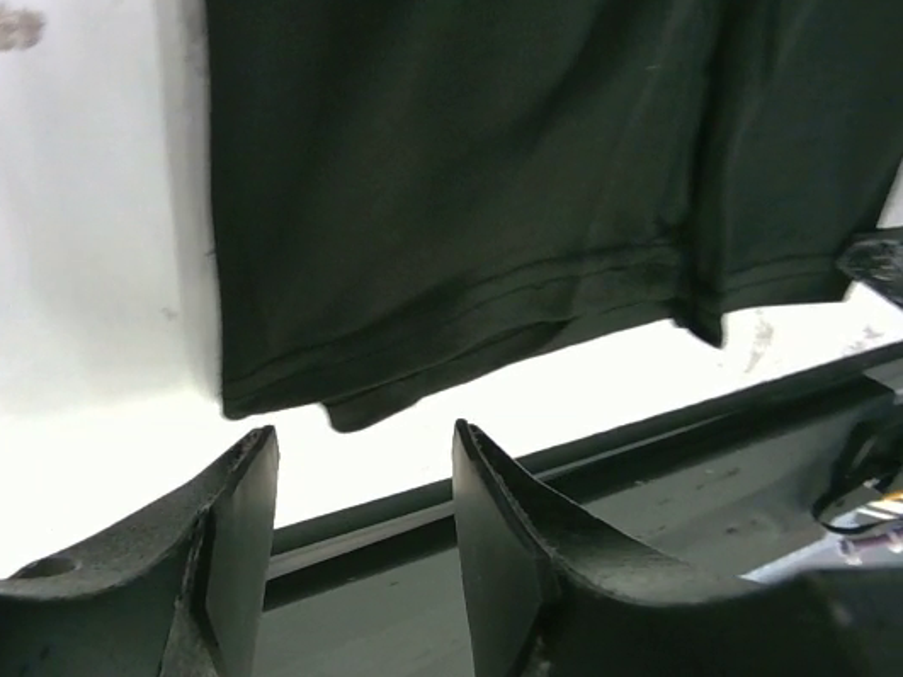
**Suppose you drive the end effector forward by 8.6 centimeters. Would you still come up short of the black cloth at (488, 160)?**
no

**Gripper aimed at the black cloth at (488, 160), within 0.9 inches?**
no

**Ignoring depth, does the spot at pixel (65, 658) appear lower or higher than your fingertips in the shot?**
lower

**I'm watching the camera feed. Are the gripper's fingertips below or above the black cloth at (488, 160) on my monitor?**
below

